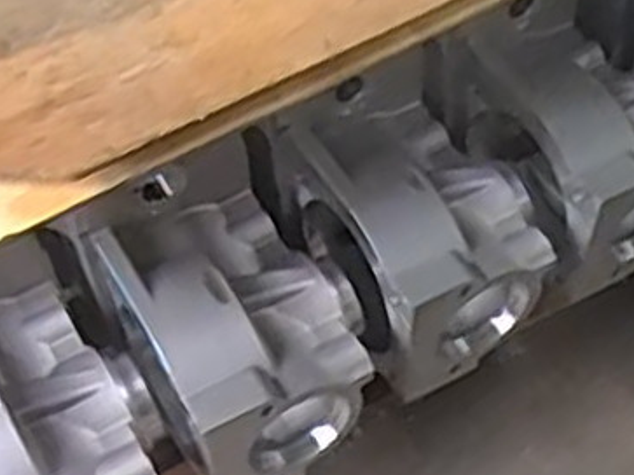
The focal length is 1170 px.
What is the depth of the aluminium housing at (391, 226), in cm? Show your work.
Edges: (318, 96), (496, 348)
Physical span ≈ 22.6 cm
Span in the image = √((496 - 318)² + (348 - 96)²) = 309 px
Depth = focal length × physical span / span in the image = 1170 × 22.6 / 309 = 85.6 cm
